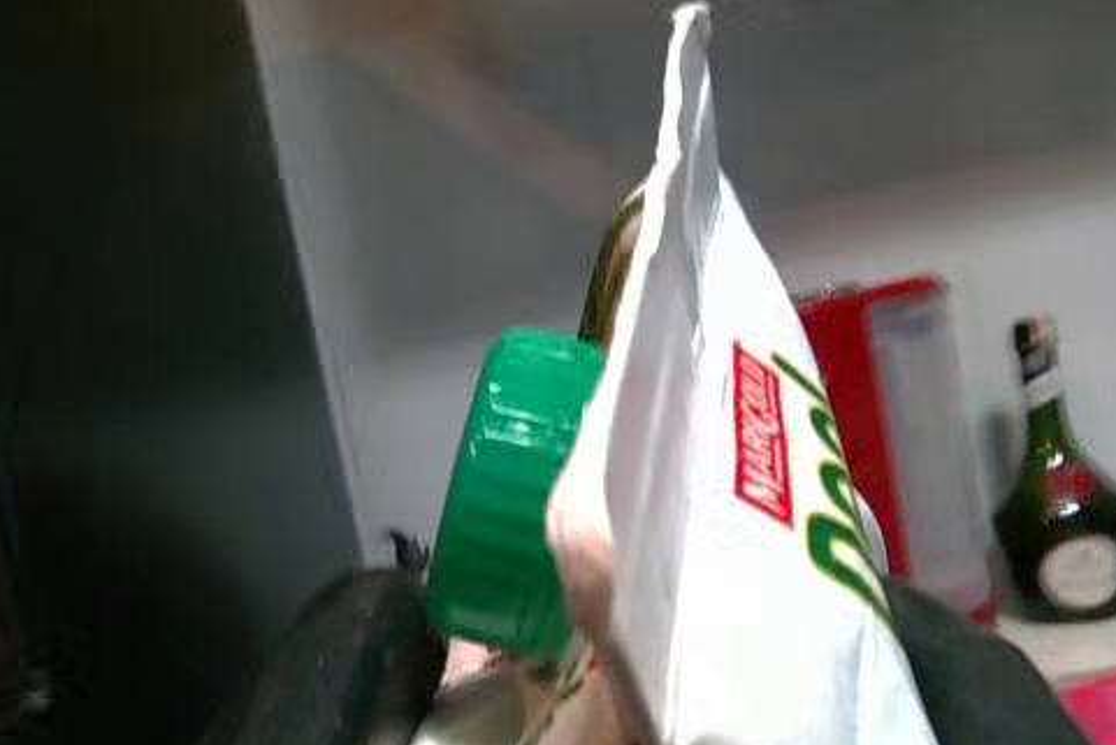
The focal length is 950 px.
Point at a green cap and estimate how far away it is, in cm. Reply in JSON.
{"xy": [495, 576], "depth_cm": 8.2}
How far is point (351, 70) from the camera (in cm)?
85.4
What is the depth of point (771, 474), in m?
0.069
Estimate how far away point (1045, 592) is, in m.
0.711
